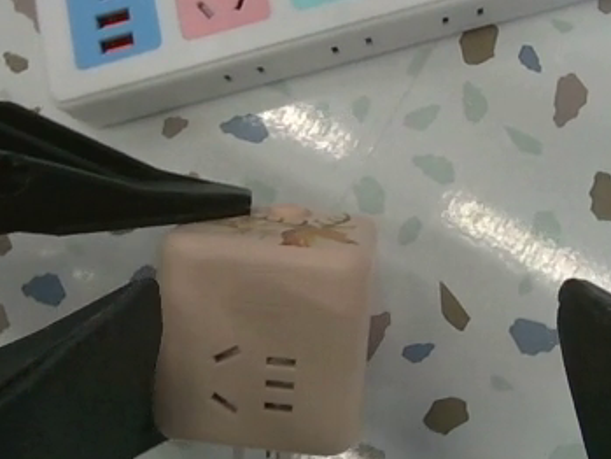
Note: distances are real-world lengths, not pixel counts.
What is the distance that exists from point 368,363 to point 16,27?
0.207m

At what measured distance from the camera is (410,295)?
0.823ft

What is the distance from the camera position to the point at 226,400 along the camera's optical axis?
184 mm

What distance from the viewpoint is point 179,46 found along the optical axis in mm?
252

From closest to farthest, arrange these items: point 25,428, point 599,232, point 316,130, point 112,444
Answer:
point 25,428
point 112,444
point 599,232
point 316,130

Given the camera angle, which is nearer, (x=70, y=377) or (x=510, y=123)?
(x=70, y=377)

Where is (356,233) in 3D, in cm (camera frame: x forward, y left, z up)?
(18.9, -1.4, -0.1)

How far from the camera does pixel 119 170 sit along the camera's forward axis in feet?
0.687

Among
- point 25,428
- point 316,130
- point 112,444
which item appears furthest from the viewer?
point 316,130

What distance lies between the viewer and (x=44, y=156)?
0.193 metres

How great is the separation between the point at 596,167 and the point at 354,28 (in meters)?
0.101

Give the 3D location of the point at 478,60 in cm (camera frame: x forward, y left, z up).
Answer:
(25.8, -6.6, 6.5)

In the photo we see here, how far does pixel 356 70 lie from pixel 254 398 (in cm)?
13.9

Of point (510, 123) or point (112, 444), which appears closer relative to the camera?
point (112, 444)

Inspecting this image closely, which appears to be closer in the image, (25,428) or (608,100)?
(25,428)

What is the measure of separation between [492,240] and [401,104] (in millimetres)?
63

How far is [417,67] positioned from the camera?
0.262m

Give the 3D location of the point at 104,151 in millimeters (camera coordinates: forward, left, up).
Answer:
(207, 59, 23)

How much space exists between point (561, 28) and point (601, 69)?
0.022 m

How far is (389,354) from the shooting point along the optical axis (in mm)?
250

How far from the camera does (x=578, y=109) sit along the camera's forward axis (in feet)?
0.810

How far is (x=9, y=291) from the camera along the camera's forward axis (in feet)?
0.938

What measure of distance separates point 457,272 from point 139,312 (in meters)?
0.140
